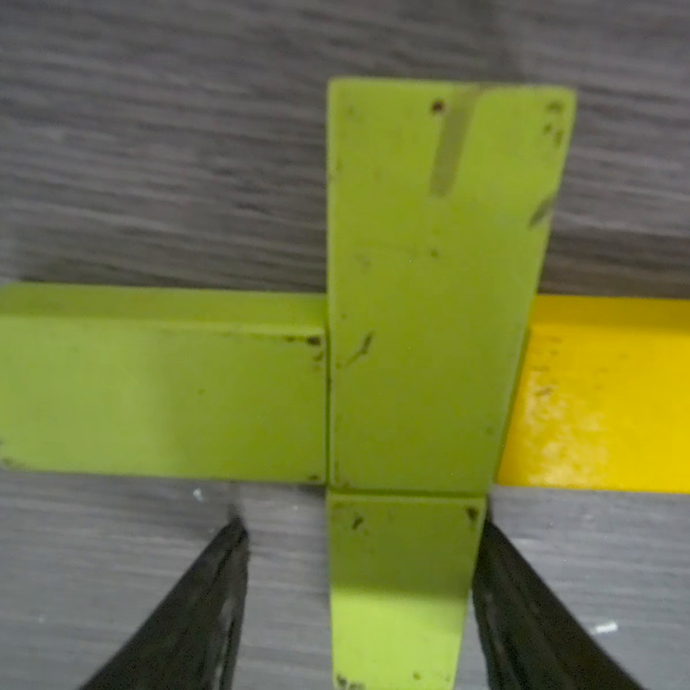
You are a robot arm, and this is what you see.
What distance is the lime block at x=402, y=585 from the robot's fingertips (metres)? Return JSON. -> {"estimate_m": 0.021}
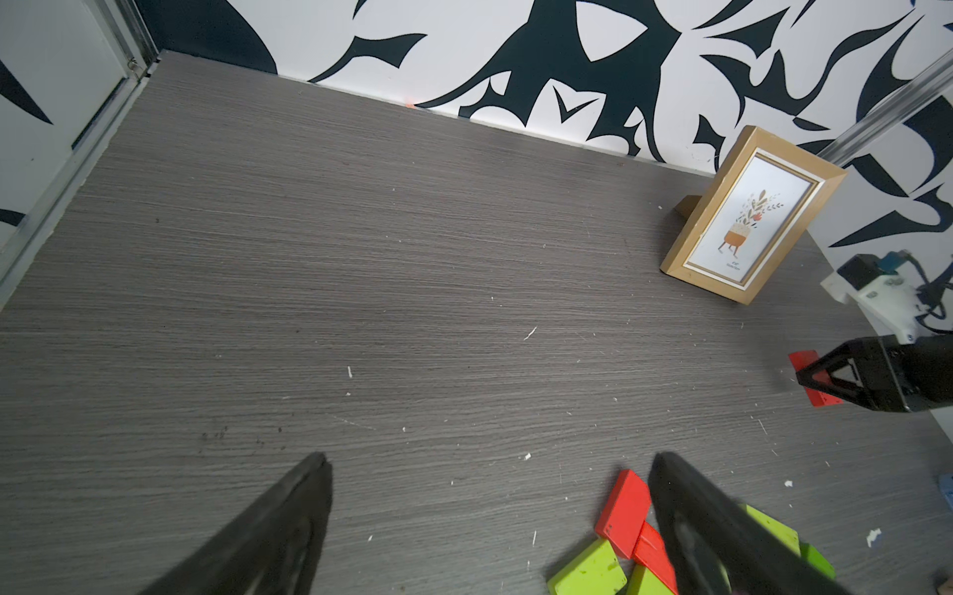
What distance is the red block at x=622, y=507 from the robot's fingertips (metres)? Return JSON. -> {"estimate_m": 0.268}
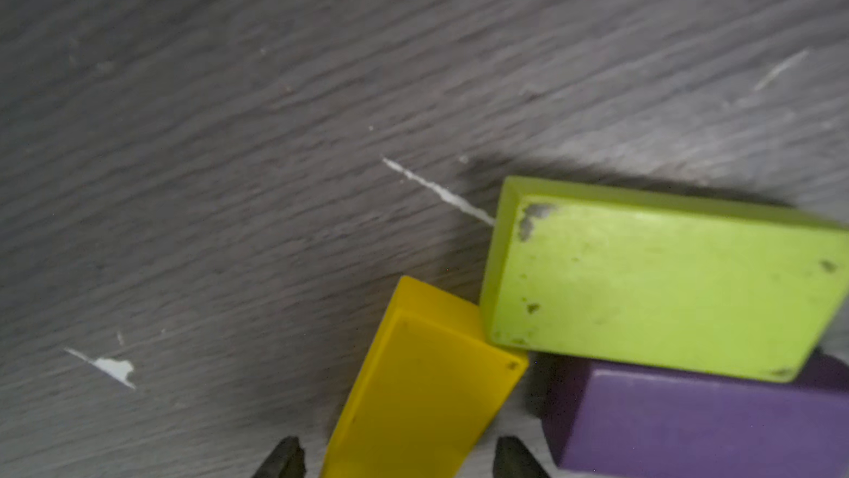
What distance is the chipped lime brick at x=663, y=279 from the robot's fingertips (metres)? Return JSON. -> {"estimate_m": 0.073}
